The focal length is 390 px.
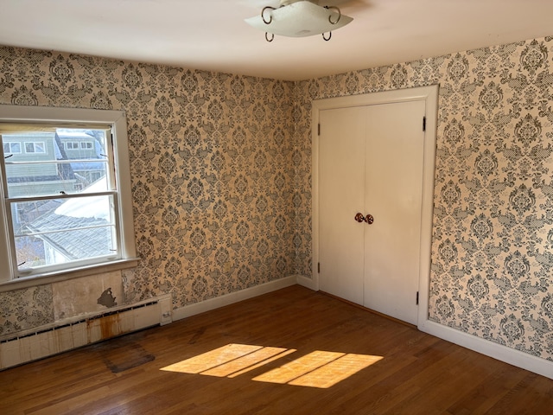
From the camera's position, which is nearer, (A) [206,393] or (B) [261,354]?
(A) [206,393]

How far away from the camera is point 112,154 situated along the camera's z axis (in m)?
3.30

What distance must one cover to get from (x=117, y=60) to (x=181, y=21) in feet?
4.34

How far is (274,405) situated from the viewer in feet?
8.29

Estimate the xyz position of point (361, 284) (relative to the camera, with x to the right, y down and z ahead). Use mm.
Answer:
(862, 775, 4000)

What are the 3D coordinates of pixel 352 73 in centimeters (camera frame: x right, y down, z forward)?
(73, -129, 382)

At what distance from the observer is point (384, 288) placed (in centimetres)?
377

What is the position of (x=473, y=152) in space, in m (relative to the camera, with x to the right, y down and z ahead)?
(1.50, -0.42, 3.01)

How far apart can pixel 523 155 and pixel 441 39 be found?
988 mm

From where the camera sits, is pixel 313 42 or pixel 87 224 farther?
pixel 87 224

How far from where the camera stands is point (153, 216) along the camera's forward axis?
140 inches

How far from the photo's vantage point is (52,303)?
3.12 metres

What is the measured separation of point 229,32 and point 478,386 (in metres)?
2.84

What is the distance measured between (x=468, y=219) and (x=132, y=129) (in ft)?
9.31

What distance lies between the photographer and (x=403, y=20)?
2.20 metres

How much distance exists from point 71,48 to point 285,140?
2.30 meters

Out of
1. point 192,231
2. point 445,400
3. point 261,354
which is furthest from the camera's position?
point 192,231

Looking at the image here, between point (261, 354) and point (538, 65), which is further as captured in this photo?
point (261, 354)

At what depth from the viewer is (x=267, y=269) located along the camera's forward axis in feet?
14.7

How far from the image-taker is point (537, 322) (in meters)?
2.79

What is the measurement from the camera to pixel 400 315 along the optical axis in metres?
3.67

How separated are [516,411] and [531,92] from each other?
6.79 ft

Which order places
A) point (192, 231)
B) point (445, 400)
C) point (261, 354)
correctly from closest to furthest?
point (445, 400) → point (261, 354) → point (192, 231)
